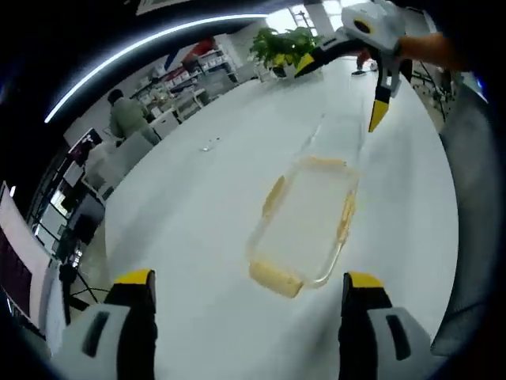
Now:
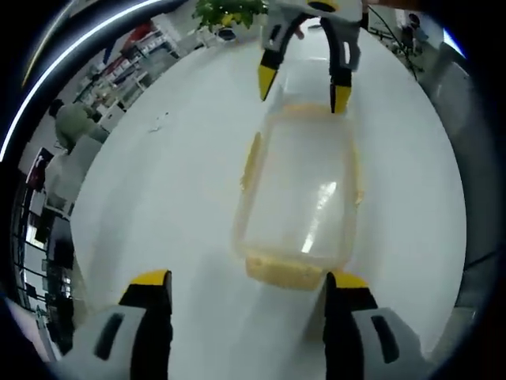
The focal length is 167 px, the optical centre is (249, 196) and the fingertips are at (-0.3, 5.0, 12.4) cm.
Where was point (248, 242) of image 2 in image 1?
[256, 254]
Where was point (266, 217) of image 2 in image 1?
[274, 238]
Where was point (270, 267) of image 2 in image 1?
[266, 271]
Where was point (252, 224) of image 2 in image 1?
[262, 241]
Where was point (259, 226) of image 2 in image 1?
[267, 243]
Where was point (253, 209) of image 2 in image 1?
[266, 231]
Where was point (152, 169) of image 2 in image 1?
[196, 183]
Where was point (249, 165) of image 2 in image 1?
[270, 198]
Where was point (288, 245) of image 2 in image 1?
[284, 260]
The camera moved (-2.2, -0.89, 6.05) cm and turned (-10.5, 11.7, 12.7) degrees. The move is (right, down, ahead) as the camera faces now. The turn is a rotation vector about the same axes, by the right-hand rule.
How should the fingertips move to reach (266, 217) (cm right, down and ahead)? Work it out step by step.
Match in image 1: (274, 238)
Lens distortion: small
Corrected for the turn = (274, 238) rotated by (10.5, -11.7, -12.7) degrees = (245, 204)
Disparity in x = 245 - 266 = -21 px
Pixels from centre = 245 - 249 = -4 px
Depth = (focal length * move right - pixels from centre * move ahead) / disparity = (167 * (-2.2) - (-4) * 6.05) / (-21) = (-367.4 - (-24.2)) / (-21) = -343.2 / (-21) = 16.3 cm
Right of the camera = (x - centre x) * depth / focal length = (266 - 249) * 16.3 / 167 = 1.7 cm
Down from the camera = (y - centre y) * depth / focal length = (217 - 196) * 16.3 / 167 = 2.0 cm
Offset = (right, down, depth) - fingertips = (1.7, 2.0, 16.3) - (-0.3, 5.0, 12.4) = (2.0, -3.0, 3.9) cm
Between the fingers? no
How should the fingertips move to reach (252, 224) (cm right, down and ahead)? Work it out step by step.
Match in image 1: (262, 241)
Lens distortion: small
Corrected for the turn = (262, 241) rotated by (10.5, -11.7, -12.7) degrees = (234, 209)
Disparity in x = 234 - 252 = -18 px
Pixels from centre = 234 - 249 = -15 px
Depth = (focal length * move right - pixels from centre * move ahead) / disparity = (167 * (-2.2) - (-15) * 6.05) / (-18) = (-367.4 - (-90.75)) / (-18) = -276.65 / (-18) = 15.4 cm
Right of the camera = (x - centre x) * depth / focal length = (252 - 249) * 15.4 / 167 = 0.3 cm
Down from the camera = (y - centre y) * depth / focal length = (224 - 196) * 15.4 / 167 = 2.6 cm
Offset = (right, down, depth) - fingertips = (0.3, 2.6, 15.4) - (-0.3, 5.0, 12.4) = (0.6, -2.4, 3.0) cm
Between the fingers? no
